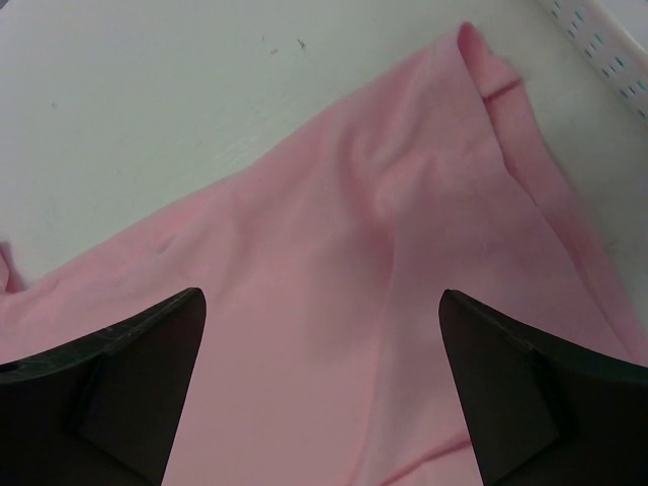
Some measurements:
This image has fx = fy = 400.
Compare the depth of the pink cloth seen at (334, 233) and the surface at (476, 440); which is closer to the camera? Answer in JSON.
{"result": "surface at (476, 440)"}
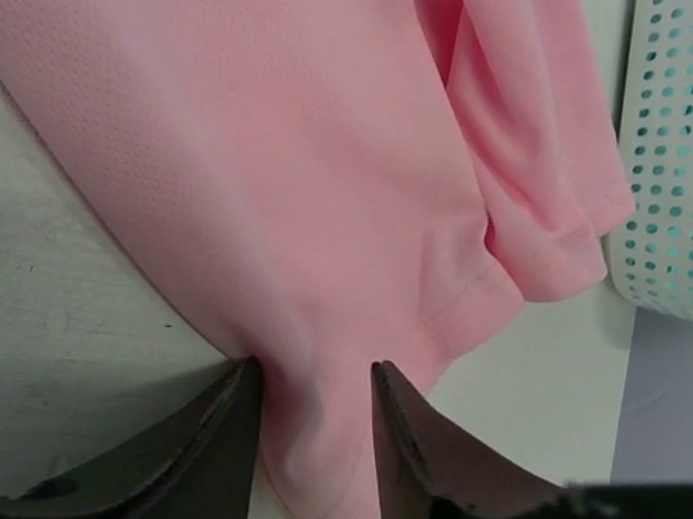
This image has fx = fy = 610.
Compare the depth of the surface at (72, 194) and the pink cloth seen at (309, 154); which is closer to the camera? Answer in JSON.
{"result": "surface at (72, 194)"}
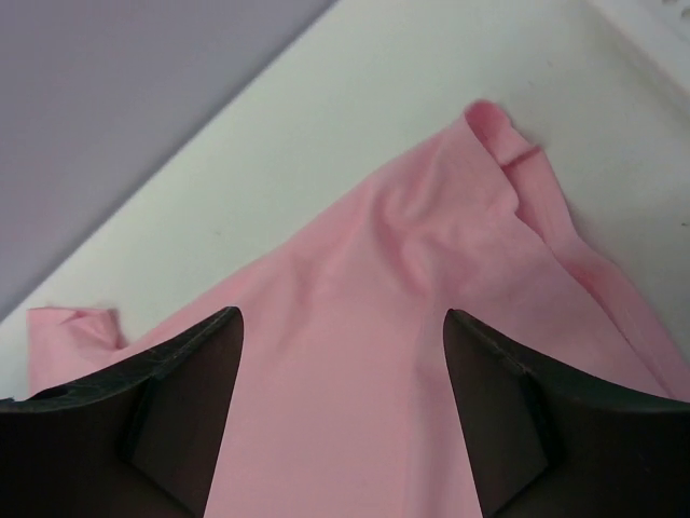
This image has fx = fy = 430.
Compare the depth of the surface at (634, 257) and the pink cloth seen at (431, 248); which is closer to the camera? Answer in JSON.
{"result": "surface at (634, 257)"}
